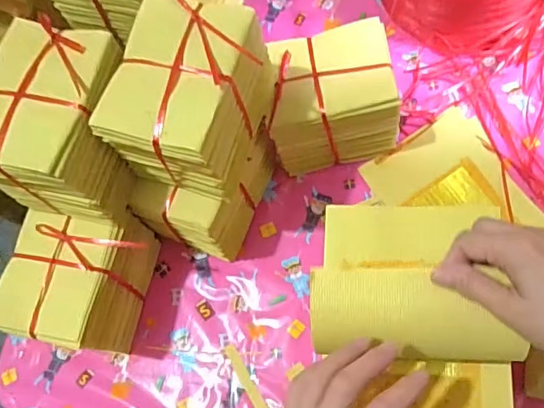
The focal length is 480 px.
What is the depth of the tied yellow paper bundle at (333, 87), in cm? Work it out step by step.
Edge pixels: (321, 32), (352, 162)
Physical size ≈ 17.8 cm
Size in the image = √((352 - 321)² + (162 - 32)²) = 134 px
Distance = focal length × physical size / size in the image = 480 × 17.8 / 134 = 63.8 cm
